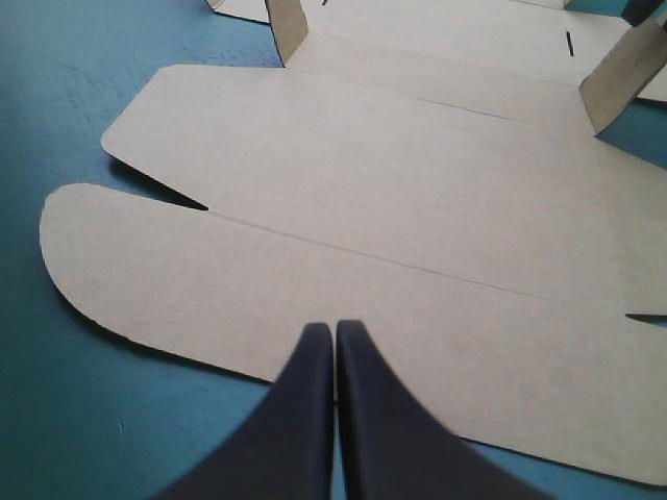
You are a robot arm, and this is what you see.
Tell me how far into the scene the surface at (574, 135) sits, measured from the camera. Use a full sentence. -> From the viewpoint of this photo, the surface at (574, 135) is 0.467 meters away.
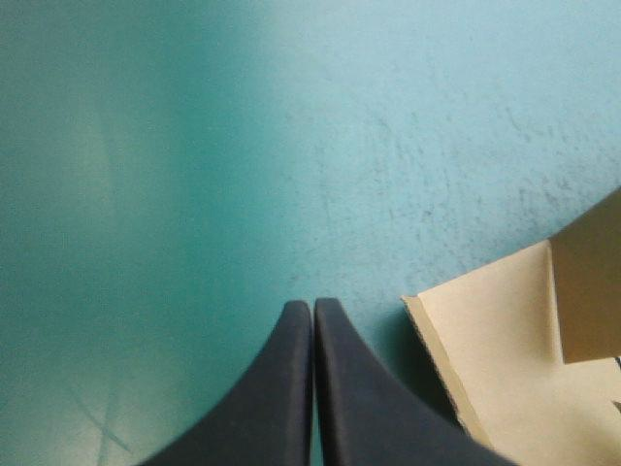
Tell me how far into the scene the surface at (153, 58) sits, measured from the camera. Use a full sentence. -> From the viewpoint of this photo, the surface at (153, 58) is 0.416 meters away.
